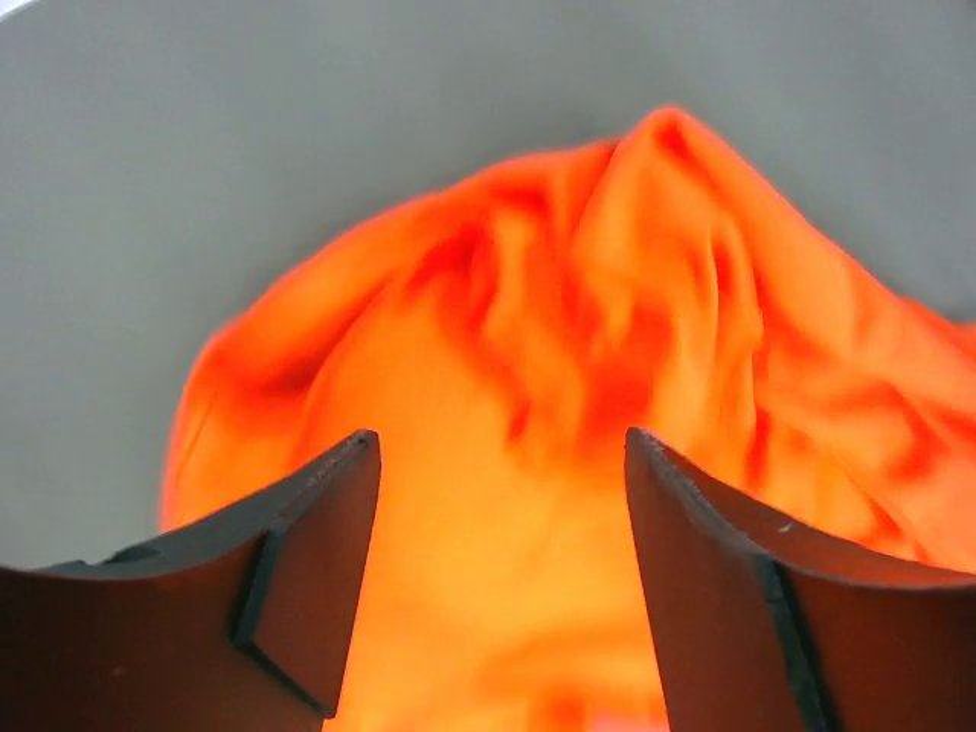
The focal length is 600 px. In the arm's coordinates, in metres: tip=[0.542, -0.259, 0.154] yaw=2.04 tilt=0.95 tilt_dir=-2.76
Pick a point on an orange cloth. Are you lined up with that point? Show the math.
Orange cloth: at (580, 427)
Going straight down, the gripper lands at: (470, 430)
Offset right in the picture ≈ 0.051 m
Offset up in the picture ≈ 0.000 m
Picture right, in the arm's axes = (cos(yaw), sin(yaw)) = (cos(2.04), sin(2.04)) = (-0.452, 0.892)
Picture up, in the arm's axes = (-sin(yaw), cos(yaw)) = (-0.892, -0.452)
Move = offset right × picture right + offset up × picture up = 0.051 × (-0.452, 0.892) + 0.000 × (-0.892, -0.452) = (-0.023, 0.045) m
Target = tip + move = (0.542, -0.259) + (-0.023, 0.045) = (0.519, -0.214) m
Distance to move = √((-0.023)² + 0.045²) = 0.051 m
Lined up (within 0.02 m)? 0.051 ≥ 0.02, so no
